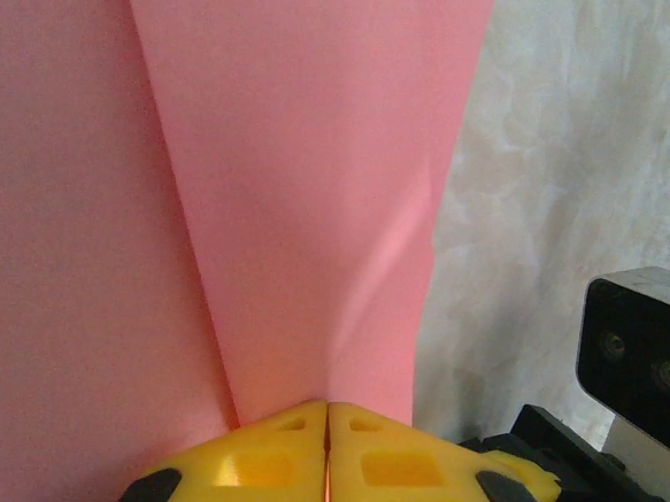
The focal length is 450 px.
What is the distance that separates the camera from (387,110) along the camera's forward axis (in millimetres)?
82

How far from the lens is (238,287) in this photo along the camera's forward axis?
0.237 feet

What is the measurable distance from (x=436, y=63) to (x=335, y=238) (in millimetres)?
41

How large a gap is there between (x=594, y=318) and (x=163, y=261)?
14.1 centimetres

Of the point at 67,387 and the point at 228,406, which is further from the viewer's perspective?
the point at 228,406

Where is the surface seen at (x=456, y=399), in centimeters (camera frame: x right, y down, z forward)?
(4.0, 4.9, 14.9)

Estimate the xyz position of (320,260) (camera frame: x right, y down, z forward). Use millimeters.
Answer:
(-3, 2, 82)

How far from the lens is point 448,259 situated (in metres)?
0.119

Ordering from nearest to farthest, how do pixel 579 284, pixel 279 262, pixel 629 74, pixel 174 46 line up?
pixel 174 46 → pixel 279 262 → pixel 629 74 → pixel 579 284

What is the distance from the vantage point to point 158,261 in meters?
0.064

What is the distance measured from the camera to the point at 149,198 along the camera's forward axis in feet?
0.198

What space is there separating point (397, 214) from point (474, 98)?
0.035 metres

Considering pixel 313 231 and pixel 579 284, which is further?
pixel 579 284

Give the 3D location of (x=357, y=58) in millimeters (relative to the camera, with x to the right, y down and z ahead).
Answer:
(4, -31, 73)

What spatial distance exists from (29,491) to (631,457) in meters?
0.171

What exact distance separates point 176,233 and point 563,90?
12.6 cm

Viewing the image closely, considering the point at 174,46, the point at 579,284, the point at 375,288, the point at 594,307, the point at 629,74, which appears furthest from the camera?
the point at 579,284

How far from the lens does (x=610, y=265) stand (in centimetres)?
23.4

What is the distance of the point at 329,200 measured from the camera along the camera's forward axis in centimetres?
7.9

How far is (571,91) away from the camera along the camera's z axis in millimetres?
141

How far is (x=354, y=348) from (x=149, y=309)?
0.046m

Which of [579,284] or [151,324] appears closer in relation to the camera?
[151,324]

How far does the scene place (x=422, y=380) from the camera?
0.423ft
